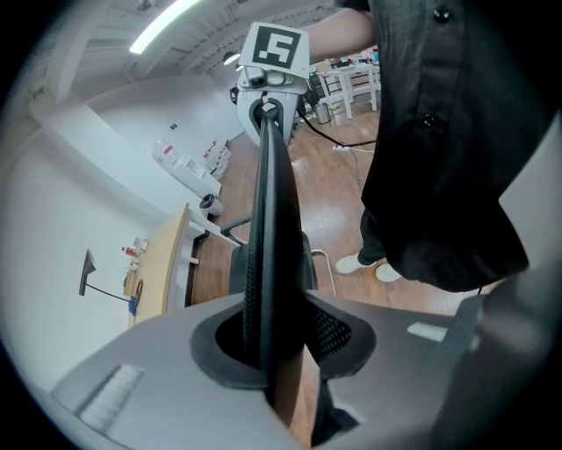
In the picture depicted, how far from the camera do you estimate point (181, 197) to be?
5.126ft

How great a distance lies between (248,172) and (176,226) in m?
1.692

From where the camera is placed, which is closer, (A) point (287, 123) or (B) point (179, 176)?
(A) point (287, 123)

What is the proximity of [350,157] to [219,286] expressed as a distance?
6.805 ft

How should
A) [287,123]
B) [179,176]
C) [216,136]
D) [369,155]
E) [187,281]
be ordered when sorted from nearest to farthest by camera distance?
[287,123], [369,155], [187,281], [179,176], [216,136]

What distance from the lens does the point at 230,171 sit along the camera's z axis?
99.49 inches

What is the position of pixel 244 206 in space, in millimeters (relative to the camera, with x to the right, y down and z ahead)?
(-495, -226, 1755)

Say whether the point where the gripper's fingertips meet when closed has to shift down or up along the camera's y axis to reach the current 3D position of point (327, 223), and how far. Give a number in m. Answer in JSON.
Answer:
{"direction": "up", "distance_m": 0.052}

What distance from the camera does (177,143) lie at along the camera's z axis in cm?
191.5

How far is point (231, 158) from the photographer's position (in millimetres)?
2890

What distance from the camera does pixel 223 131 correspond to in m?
3.632

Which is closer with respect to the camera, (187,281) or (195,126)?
(187,281)

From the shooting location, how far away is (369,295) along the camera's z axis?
0.729m

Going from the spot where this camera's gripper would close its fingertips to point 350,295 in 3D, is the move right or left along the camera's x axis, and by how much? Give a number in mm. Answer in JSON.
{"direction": "right", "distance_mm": 473}

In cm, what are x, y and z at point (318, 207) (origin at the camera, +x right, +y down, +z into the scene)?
(35.2, -14.8, 121.4)

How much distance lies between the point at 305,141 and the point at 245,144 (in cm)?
183.3

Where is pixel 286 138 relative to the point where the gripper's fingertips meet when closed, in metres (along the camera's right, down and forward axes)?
(0.002, -0.198, 0.092)

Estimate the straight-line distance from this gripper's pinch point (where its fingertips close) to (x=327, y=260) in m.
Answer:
0.953

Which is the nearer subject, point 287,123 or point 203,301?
point 287,123

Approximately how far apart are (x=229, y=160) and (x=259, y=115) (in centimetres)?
324.6

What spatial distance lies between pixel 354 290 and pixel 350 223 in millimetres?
517

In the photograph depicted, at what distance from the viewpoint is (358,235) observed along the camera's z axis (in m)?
0.941

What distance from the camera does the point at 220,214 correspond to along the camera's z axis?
6.339ft

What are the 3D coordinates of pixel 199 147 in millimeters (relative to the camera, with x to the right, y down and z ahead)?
(-1860, -1754, 2506)

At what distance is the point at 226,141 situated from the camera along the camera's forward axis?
366.0 centimetres

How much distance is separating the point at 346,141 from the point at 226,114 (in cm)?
391.0

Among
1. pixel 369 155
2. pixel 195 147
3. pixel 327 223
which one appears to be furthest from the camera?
pixel 195 147
